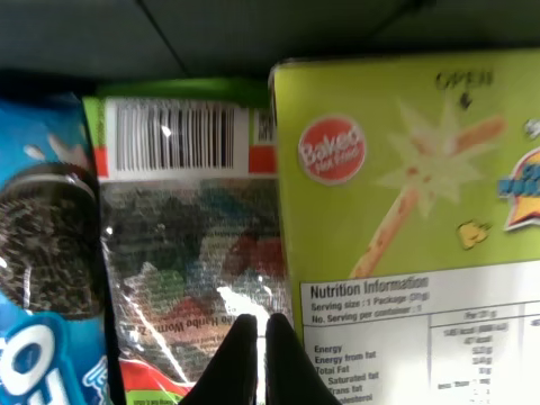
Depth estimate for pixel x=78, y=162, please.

3.7 inches

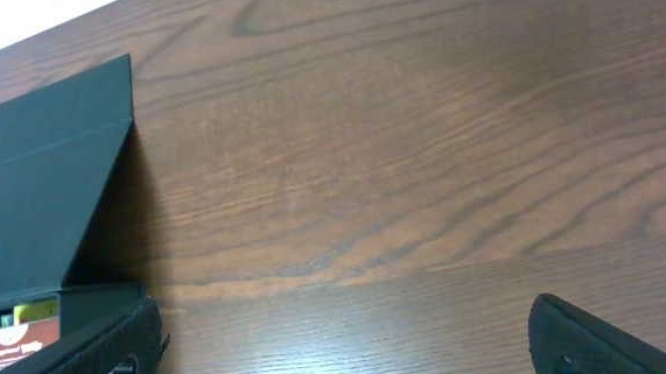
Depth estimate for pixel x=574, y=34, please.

10.9 inches

